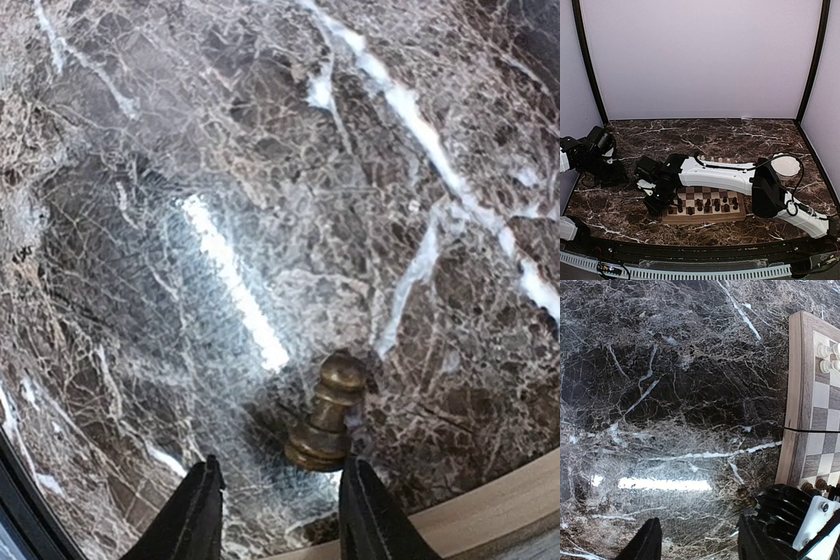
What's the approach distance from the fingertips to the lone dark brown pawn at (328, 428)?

0.9 centimeters

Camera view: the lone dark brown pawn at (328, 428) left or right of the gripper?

right

